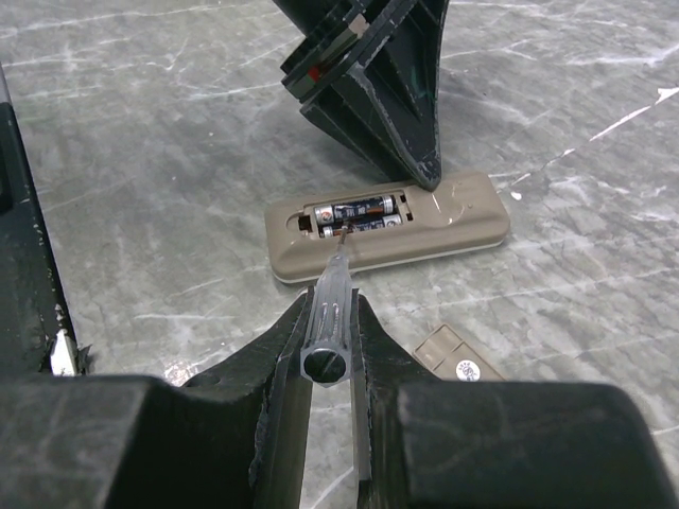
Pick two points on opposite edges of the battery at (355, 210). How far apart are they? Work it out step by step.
Physical size ≈ 4.4 cm
Endpoints: (315, 217), (393, 204)
Size in the image = sqrt((393 - 315)^2 + (217 - 204)^2) = 79 px
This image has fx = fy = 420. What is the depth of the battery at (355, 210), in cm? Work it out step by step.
Distance from the camera = focal length * physical size / size in the image = 420 * 4.4 / 79 = 23.4 cm
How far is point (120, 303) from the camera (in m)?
0.22
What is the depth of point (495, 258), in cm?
23.2
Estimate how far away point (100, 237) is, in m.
0.25
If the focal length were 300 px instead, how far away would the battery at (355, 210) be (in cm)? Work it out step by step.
Distance from the camera = focal length * physical size / size in the image = 300 * 4.4 / 79 = 16.7 cm
